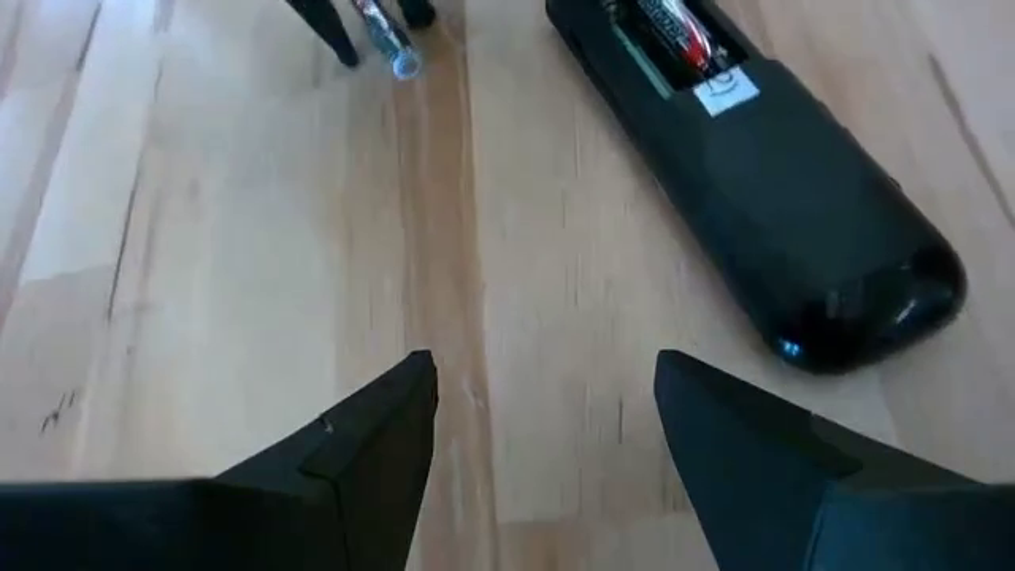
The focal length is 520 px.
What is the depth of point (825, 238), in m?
0.106
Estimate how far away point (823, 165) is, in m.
0.111
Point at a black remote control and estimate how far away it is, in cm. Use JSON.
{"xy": [762, 175], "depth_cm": 11.5}
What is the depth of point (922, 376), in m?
0.110
